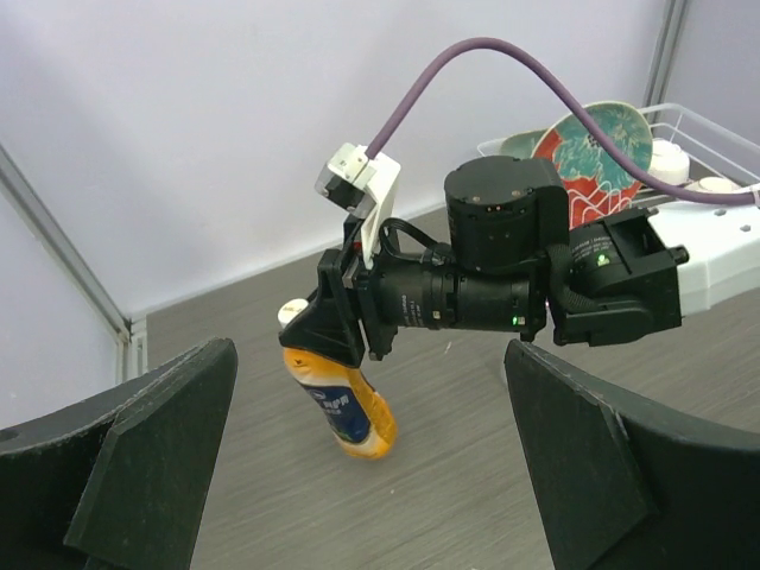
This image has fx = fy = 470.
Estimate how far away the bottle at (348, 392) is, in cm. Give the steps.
Physical size ~ 5.3 cm
Edge pixels: (322, 410), (366, 380)
Size in the image = sqrt((366 - 322)**2 + (410 - 380)**2) = 53 px
Distance from the camera = focal length * physical size / size in the image = 470 * 5.3 / 53 = 47.0 cm
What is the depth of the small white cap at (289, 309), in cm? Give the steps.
Physical size ~ 2.7 cm
Edge pixels: (279, 319), (302, 299)
Size in the image = sqrt((302 - 279)**2 + (319 - 299)**2) = 30 px
Distance from the camera = focal length * physical size / size in the image = 470 * 2.7 / 30 = 42.3 cm
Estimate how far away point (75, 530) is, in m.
0.07
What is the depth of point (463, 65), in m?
0.83
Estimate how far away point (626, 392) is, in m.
0.10
